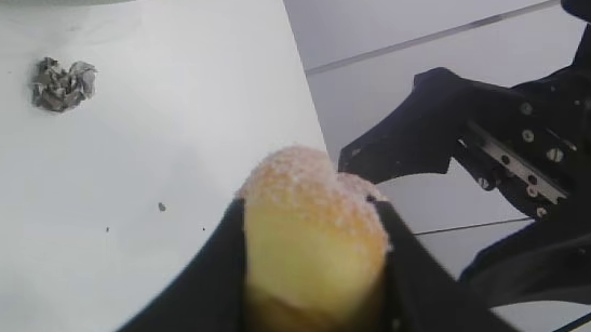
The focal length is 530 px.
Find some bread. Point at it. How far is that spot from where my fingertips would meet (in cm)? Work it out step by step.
Where the fingertips would meet: pixel (311, 240), depth ≈ 12.0 cm
Bread: pixel (316, 237), depth ≈ 9.2 cm
Forward = object depth - fingertip depth = 9.2 - 12.0 = -2.8 cm
Right of the fingertips ≈ 0.0 cm
Down from the fingertips ≈ -0.8 cm
Total distance = sqrt(forward^2 + right^2 + down^2) = sqrt((-2.8)^2 + 0.0^2 + (-0.8)^2) = 2.9 cm
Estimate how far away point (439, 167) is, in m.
0.256
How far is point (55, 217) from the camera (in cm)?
31.6
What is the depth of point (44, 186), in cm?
31.5
